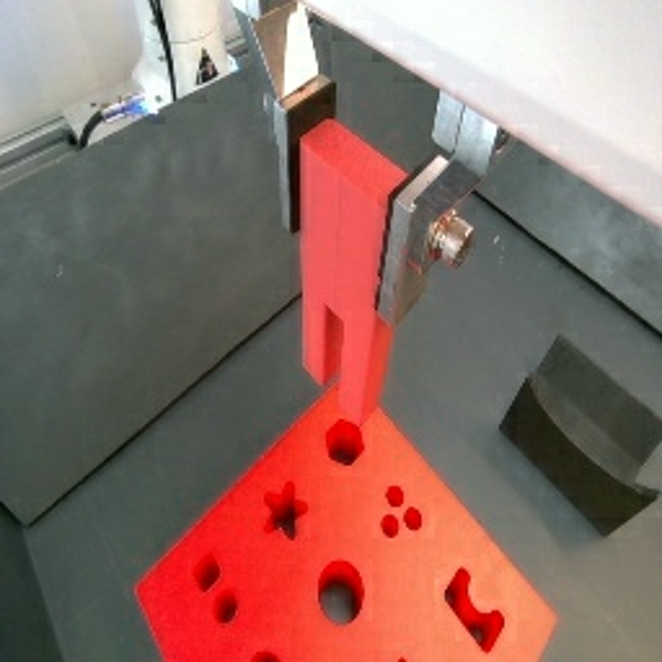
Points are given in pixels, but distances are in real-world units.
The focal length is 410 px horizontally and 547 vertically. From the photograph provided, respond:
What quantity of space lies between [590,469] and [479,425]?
105 millimetres

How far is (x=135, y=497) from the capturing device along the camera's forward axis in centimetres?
39.0

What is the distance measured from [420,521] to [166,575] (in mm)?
206

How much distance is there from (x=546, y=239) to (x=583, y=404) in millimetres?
205

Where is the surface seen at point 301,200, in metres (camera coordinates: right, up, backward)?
(-0.008, 0.037, -0.148)

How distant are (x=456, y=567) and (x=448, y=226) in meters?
0.271

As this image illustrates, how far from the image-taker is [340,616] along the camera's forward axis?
1.106 ft

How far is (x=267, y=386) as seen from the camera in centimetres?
45.0

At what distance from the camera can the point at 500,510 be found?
39.1cm

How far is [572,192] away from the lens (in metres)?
0.601

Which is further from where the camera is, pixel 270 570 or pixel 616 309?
pixel 616 309

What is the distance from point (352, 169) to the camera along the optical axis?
0.128 meters

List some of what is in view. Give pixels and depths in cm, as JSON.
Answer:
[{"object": "dark tabletop", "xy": [146, 311], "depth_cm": 41.2}]

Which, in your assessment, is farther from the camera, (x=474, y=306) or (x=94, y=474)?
(x=474, y=306)

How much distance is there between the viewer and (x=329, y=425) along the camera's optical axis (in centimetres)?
37.4

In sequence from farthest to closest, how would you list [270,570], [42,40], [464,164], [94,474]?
[42,40] > [94,474] > [270,570] > [464,164]

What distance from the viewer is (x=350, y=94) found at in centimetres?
51.2

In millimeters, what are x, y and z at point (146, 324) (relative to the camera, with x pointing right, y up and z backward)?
(-181, 7, -413)
